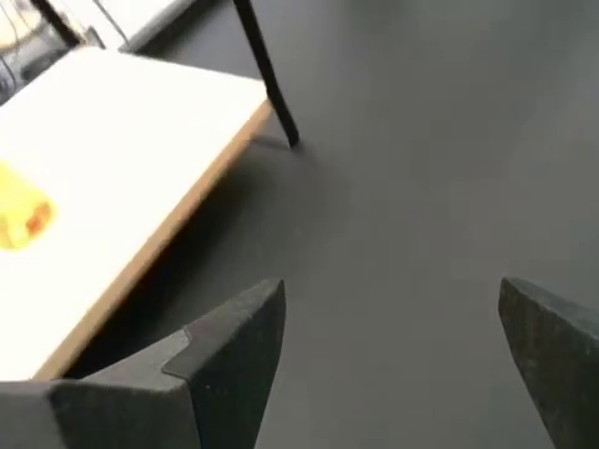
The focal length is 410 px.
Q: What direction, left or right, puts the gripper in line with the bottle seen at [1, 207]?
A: left
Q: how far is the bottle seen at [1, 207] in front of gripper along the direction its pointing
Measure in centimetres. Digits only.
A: 9.2
